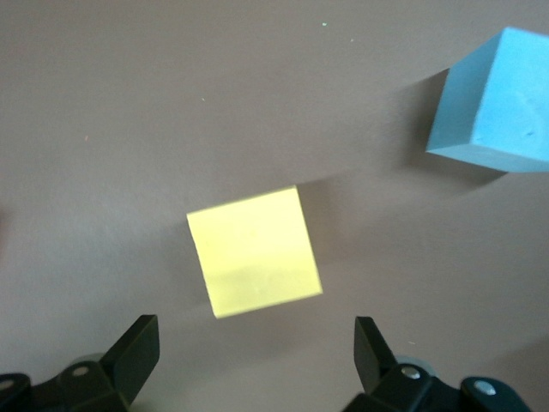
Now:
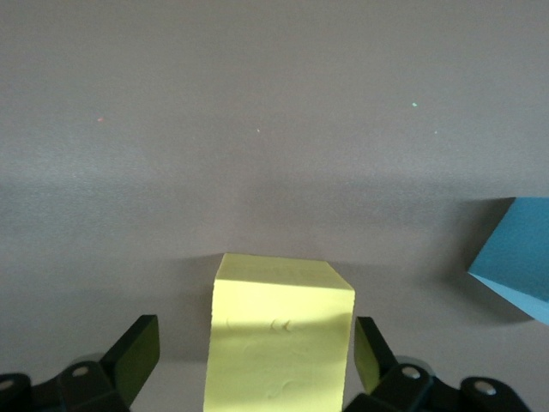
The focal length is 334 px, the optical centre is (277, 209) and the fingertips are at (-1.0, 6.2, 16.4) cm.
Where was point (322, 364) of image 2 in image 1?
[292, 252]
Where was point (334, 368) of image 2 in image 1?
[302, 254]
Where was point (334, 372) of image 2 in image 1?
[304, 256]
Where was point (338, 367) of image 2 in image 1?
[305, 252]
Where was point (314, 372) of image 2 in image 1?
[287, 261]
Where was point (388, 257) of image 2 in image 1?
[348, 163]
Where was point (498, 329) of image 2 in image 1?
[476, 192]
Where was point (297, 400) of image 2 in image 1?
[282, 287]
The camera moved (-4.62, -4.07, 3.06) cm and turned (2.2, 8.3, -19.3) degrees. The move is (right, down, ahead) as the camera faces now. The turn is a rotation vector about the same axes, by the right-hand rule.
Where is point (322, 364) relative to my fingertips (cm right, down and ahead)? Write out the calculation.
Same point in image 1: (292, 252)
Lens distortion: small
Without the rotation = (292, 252) rotated by (-2.2, -8.3, 19.3) degrees = (227, 260)
Shift in y = 260 - 364 = -104 px
Pixels from centre = 260 - 209 = 51 px
Depth = (focal length * move down - pixels from centre * move ahead) / shift = (334 * (-4.07) - 51 * 3.06) / (-104) = (-1359.38 - 156.06) / (-104) = -1515.44 / (-104) = 14.6 cm
Right of the camera = (x - centre x) * depth / focal length = (322 - 277) * 14.6 / 334 = 2.0 cm
Down from the camera = (y - centre y) * depth / focal length = (364 - 209) * 14.6 / 334 = 6.8 cm
Offset = (right, down, depth) - fingertips = (2.0, 6.8, 14.6) - (-1.0, 6.2, 16.4) = (3.0, 0.6, -1.8) cm
Is that point where the fingertips would close? maybe
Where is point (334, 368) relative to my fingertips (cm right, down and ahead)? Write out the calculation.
Same point in image 1: (302, 254)
Lens distortion: small
Without the rotation = (302, 254) rotated by (-2.2, -8.3, 19.3) degrees = (236, 265)
Shift in y = 265 - 368 = -103 px
Pixels from centre = 265 - 209 = 56 px
Depth = (focal length * move down - pixels from centre * move ahead) / shift = (334 * (-4.07) - 56 * 3.06) / (-103) = (-1359.38 - 171.36) / (-103) = -1530.74 / (-103) = 14.9 cm
Right of the camera = (x - centre x) * depth / focal length = (334 - 277) * 14.9 / 334 = 2.5 cm
Down from the camera = (y - centre y) * depth / focal length = (368 - 209) * 14.9 / 334 = 7.1 cm
Offset = (right, down, depth) - fingertips = (2.5, 7.1, 14.9) - (-1.0, 6.2, 16.4) = (3.5, 0.9, -1.5) cm
Is that point where the fingertips would close? maybe
